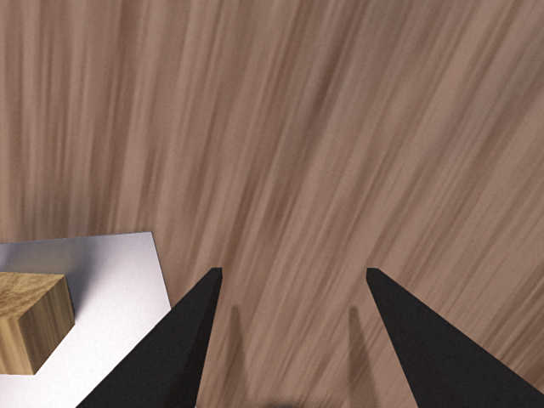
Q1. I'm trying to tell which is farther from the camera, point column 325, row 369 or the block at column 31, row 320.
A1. point column 325, row 369

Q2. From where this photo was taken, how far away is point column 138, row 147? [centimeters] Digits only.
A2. 14.5

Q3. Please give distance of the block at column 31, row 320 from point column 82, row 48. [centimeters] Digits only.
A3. 12.6

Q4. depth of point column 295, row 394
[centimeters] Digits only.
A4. 20.7

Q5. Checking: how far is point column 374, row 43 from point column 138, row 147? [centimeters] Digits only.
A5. 11.5

